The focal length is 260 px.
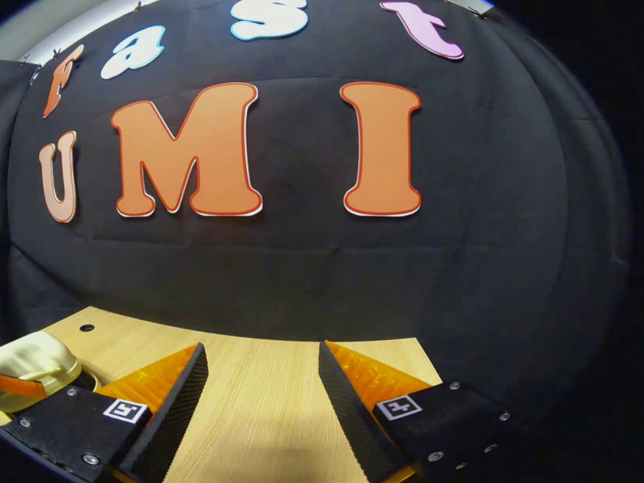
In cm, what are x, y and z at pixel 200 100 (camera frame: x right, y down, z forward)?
(-22.7, -33.4, 39.6)

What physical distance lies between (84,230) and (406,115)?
2.871 feet

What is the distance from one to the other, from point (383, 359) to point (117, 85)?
1.057 m

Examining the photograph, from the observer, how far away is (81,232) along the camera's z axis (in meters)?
0.470

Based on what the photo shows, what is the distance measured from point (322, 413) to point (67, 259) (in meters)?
0.888

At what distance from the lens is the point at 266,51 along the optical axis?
37.6cm

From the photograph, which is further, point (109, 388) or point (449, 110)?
point (449, 110)

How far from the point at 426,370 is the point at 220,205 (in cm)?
65.8

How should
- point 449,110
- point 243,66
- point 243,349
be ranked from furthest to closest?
point 243,349 > point 449,110 > point 243,66

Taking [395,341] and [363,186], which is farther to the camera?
[395,341]

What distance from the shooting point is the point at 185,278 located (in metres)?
0.533

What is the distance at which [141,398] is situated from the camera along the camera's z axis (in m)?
0.066

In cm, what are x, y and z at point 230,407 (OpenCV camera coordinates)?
(-15.1, 37.7, 37.3)

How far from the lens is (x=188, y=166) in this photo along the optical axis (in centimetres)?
43.6

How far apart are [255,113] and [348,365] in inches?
18.99

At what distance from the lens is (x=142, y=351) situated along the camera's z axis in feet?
1.560

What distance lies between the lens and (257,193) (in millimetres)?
469

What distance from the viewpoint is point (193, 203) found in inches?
18.22

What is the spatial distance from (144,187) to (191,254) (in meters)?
0.207

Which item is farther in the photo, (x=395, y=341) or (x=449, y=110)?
(x=395, y=341)

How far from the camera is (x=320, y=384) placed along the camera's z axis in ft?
1.572

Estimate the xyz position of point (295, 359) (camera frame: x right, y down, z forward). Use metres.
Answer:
(-0.051, 0.332, 0.566)

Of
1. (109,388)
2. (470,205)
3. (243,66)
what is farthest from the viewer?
(470,205)
